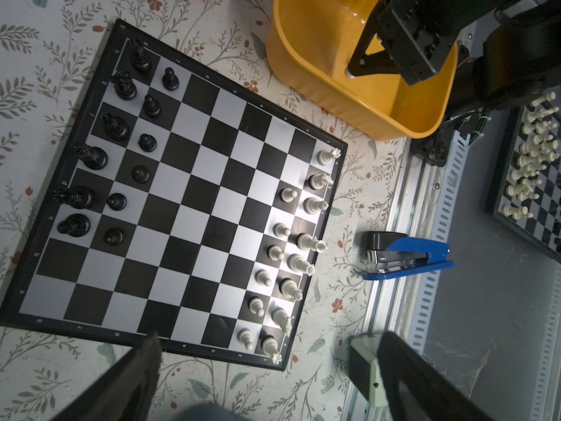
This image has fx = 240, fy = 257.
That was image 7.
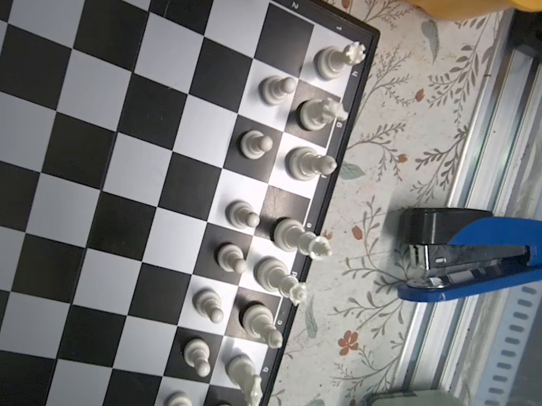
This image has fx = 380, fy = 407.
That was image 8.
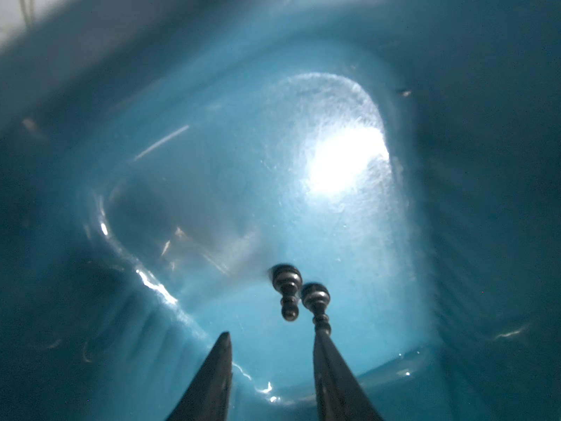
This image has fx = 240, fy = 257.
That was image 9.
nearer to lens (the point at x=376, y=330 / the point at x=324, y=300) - the point at x=324, y=300
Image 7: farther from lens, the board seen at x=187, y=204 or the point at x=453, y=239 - the point at x=453, y=239
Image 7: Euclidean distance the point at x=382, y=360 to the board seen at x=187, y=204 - 214 mm
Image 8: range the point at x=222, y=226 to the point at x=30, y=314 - 119 mm
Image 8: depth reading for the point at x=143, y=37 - 204 mm
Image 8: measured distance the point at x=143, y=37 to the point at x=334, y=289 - 206 mm
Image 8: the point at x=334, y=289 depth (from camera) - 293 mm
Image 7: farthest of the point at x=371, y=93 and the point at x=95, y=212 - the point at x=371, y=93
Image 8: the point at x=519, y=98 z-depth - 344 mm
